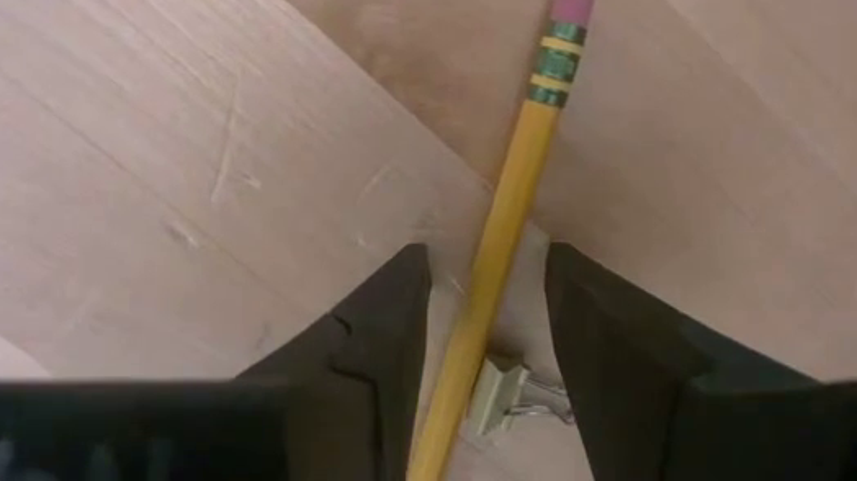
Question: Is the yellow pencil at (573, 4) positioned to the left or right of the gripper in this frame? Format: JSON
Answer: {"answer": "right"}

Question: How far up or down in the gripper frame must the TCP shift to be aligned with the yellow pencil at (573, 4) (m)? Format: JSON Count down as positive.
Answer: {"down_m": -0.053}

